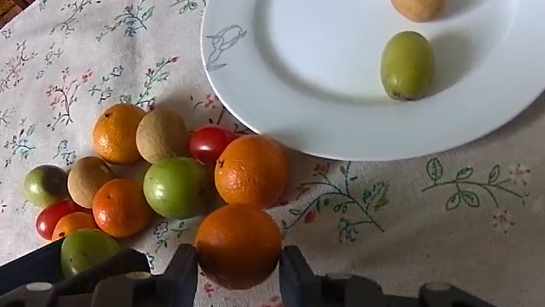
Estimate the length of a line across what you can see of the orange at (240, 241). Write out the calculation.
Real size: about 2.7 cm
Edges: (217, 282), (259, 209)
Size in the image = sqrt((259 - 217)^2 + (282 - 209)^2) = 84 px
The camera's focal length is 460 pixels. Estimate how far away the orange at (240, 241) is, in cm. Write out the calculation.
Distance from the camera = focal length * real size / size in the image = 460 * 2.7 / 84 = 14.8 cm
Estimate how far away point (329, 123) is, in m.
0.197
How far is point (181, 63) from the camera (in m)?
0.277
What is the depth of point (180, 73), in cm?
27.3
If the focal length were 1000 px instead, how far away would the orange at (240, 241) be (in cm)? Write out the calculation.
Distance from the camera = focal length * real size / size in the image = 1000 * 2.7 / 84 = 32.1 cm
